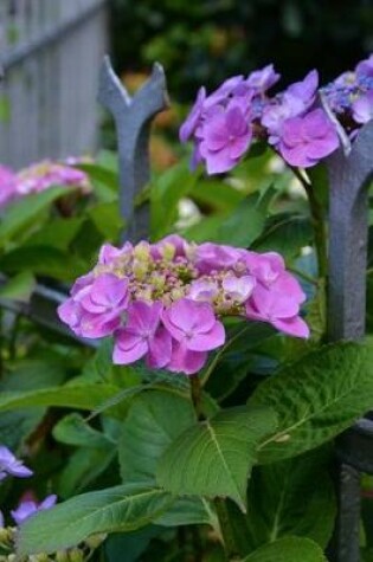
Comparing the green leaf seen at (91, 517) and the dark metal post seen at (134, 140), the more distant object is the dark metal post.
